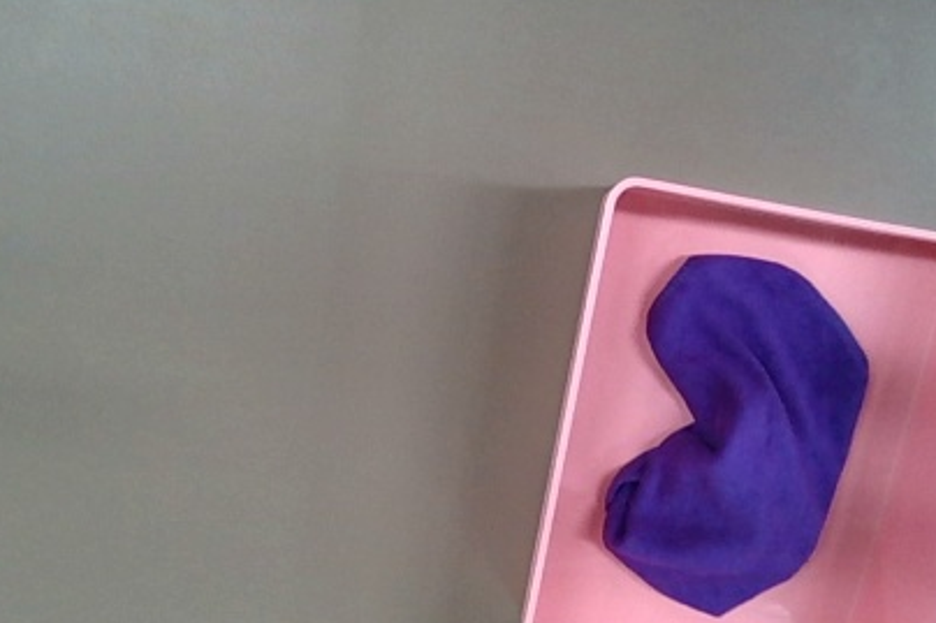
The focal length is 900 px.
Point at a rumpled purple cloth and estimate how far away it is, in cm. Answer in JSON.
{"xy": [737, 429], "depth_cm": 53.6}
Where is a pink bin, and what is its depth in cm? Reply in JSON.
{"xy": [932, 554], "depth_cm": 53.2}
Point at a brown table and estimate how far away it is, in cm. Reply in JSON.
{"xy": [156, 204], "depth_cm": 54.3}
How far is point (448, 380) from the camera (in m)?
0.570
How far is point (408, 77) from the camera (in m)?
0.527
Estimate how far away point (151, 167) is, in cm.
53.8
